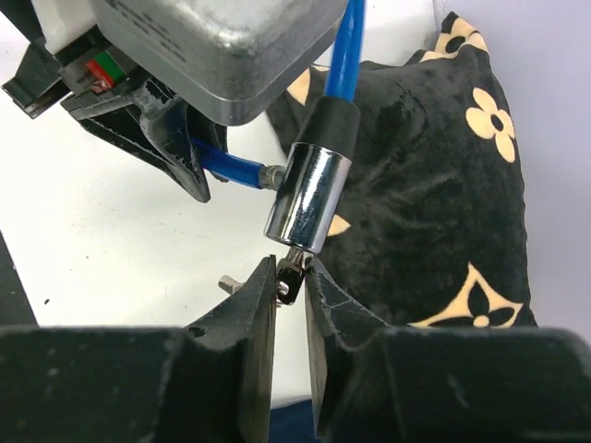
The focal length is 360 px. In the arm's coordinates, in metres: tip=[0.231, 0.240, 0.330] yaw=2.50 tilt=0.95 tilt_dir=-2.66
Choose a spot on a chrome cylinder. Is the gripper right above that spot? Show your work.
Chrome cylinder: pixel (308, 193)
Where the gripper would land: (151, 222)
Error right in the image ≈ 0.003 m
Error up in the image ≈ 0.028 m
Image right, in the arm's axes = (cos(yaw), sin(yaw)) = (cos(2.50), sin(2.50)) = (-0.801, 0.598)
Image up, in the arm's axes = (-sin(yaw), cos(yaw)) = (-0.598, -0.801)
Move = error right · image right + error up · image up = 0.003 · (-0.801, 0.598) + 0.028 · (-0.598, -0.801) = (-0.019, -0.021) m
Goal = tip + move = (0.231, 0.240) + (-0.019, -0.021) = (0.212, 0.219) m
Length of the move = √((-0.019)² + (-0.021)²) = 0.028 m
Lined up (within 0.02 m)? 0.028 ≥ 0.02, so no
